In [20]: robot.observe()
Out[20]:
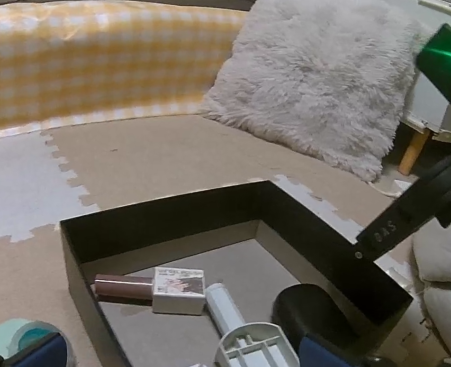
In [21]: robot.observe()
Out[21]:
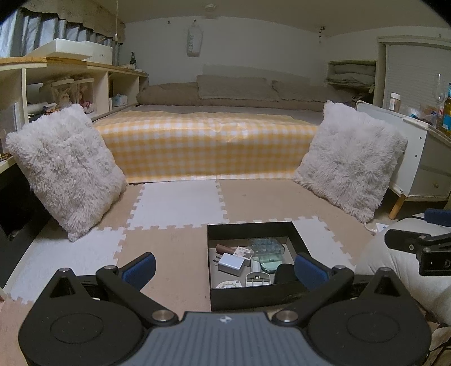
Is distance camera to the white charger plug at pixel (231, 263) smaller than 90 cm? Yes
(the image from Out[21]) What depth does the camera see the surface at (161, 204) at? 65.7 cm
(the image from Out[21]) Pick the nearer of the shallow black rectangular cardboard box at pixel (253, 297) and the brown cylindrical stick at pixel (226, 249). The shallow black rectangular cardboard box
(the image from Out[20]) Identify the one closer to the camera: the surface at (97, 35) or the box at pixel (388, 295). The box at pixel (388, 295)
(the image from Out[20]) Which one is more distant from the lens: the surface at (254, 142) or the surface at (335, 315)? The surface at (254, 142)
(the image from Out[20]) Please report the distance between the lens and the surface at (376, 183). 60.2 cm
